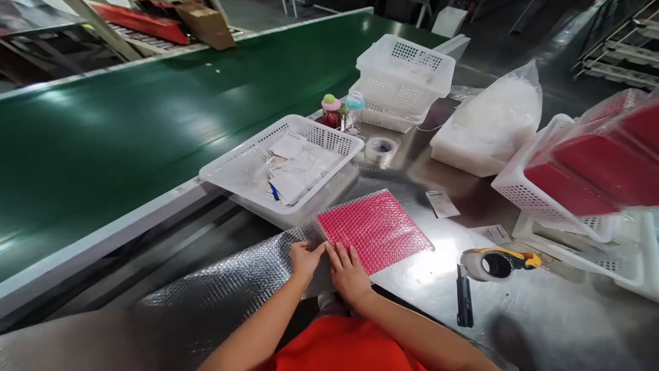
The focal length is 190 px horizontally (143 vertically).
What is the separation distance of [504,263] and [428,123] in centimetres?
78.8

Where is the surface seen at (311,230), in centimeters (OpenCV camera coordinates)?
(-4.8, 17.9, 58.6)

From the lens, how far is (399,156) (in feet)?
3.22

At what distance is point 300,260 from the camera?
42.5 centimetres

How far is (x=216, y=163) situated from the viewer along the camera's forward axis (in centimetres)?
63.2

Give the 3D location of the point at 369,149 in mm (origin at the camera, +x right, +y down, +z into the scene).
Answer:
(157, -183, 730)

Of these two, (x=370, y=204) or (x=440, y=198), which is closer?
(x=370, y=204)

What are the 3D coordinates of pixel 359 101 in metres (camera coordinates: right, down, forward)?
(0.106, -0.375, 0.655)

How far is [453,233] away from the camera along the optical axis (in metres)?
0.54

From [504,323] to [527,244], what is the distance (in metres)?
0.31

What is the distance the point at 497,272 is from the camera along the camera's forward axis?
0.46 m

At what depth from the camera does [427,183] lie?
794 mm

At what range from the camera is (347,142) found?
0.68 meters

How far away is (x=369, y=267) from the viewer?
429 millimetres

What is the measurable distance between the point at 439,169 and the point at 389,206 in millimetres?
384

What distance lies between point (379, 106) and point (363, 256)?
693mm

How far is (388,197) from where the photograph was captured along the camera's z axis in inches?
20.80

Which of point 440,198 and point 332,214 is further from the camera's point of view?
point 440,198

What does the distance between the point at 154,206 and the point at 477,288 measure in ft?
3.01

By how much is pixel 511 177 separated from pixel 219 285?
2.776ft
